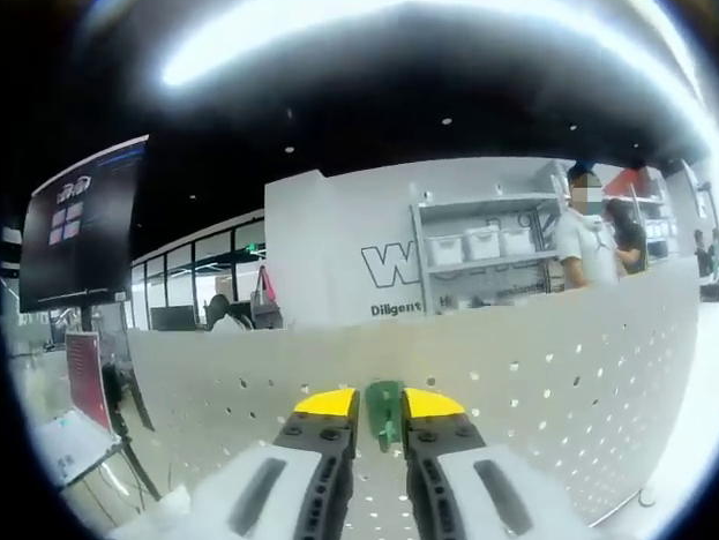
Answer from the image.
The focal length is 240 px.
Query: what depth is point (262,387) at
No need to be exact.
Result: Close to 0.14m.
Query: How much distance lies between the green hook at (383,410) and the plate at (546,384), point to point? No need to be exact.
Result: Estimated: 0.10m.
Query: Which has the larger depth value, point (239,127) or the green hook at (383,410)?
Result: Point (239,127) is more distant.
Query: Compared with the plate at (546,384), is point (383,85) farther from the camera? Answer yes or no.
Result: yes
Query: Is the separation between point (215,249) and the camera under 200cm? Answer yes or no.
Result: no
